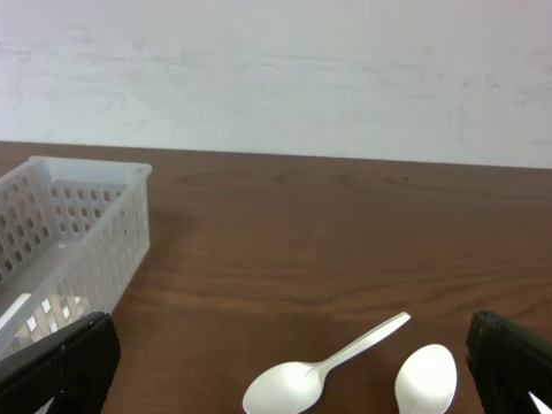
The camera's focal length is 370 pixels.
lens-to-surface at (369, 150) distance: 61.4cm
range to the surface at (215, 269): 37.3cm
point-to-point distance the surface at (422, 46)–the surface at (267, 145): 27.4cm
